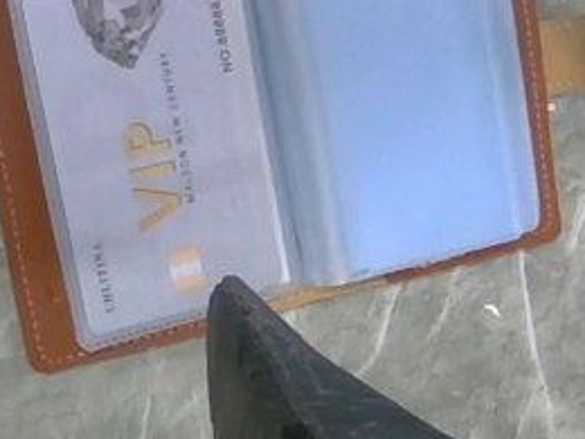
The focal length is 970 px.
the spot at 498,93 depth value: 27.6 centimeters
the spot at 538,332 camera distance: 30.8 centimeters
sensor-to-spot at 511,30 distance: 27.6 centimeters
depth at the spot at 41,325: 23.9 centimeters
nearer item, the spot at 30,145 vs the spot at 563,314: the spot at 30,145
range the spot at 511,30 to the spot at 41,325: 14.9 centimeters
distance from camera to the spot at 325,325: 27.9 centimeters
